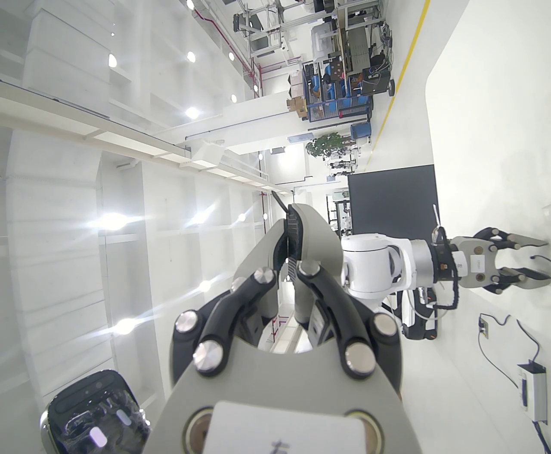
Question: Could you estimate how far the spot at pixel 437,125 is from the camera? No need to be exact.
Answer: 58cm

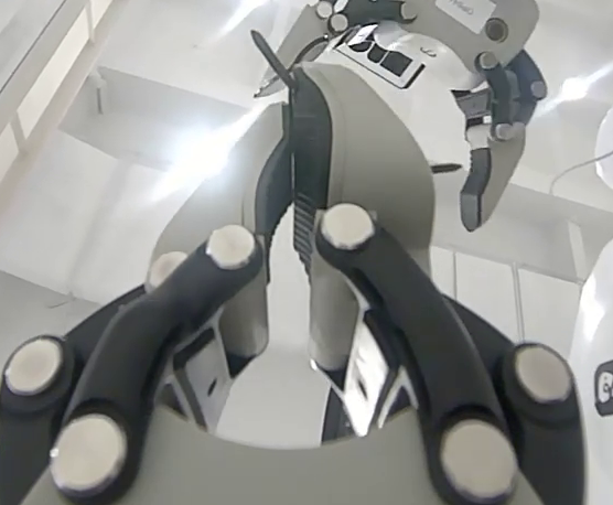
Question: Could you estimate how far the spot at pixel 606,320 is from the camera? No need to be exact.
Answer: 39cm

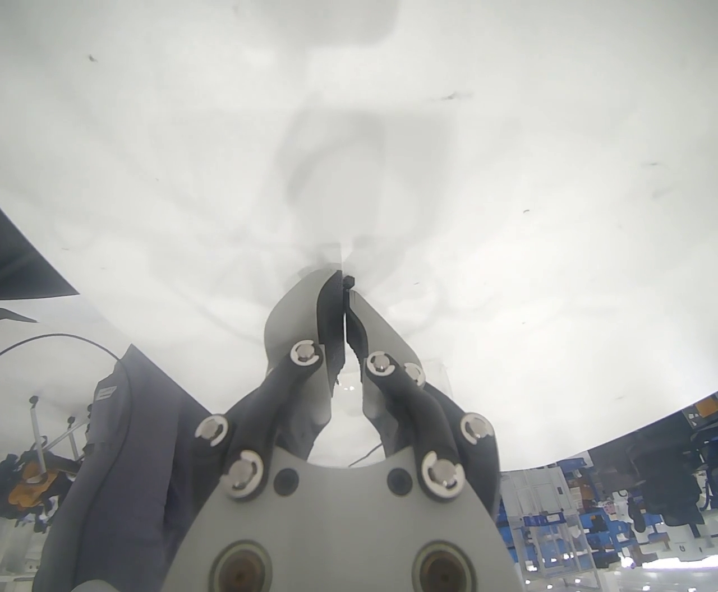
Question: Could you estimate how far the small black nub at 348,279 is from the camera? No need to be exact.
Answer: 12cm

